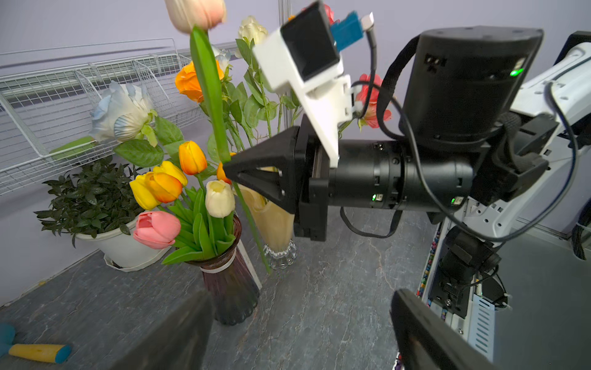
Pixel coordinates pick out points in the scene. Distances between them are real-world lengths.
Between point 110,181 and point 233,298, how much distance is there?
34.8cm

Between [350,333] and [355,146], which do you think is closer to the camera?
[355,146]

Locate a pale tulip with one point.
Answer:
(195,14)

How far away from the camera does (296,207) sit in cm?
17.4

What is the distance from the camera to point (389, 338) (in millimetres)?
403

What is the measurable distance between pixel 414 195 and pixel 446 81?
69mm

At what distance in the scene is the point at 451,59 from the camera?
10.1 centimetres

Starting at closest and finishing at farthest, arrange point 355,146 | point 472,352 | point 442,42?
point 472,352
point 442,42
point 355,146

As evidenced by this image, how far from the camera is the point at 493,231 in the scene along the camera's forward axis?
36.0cm

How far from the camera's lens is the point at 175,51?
0.550 meters

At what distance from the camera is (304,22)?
112 mm

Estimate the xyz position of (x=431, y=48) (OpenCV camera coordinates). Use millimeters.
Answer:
(68, -64, 106)

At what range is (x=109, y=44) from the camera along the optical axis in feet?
1.510

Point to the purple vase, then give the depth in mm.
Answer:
(231, 287), 365 mm

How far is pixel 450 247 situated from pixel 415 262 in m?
0.104

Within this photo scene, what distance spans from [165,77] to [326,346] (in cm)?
70.5

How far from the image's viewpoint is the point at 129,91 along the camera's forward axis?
0.922ft

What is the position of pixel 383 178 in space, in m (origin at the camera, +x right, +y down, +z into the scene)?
(0.061, -0.002, 0.149)

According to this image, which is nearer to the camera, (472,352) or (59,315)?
(472,352)
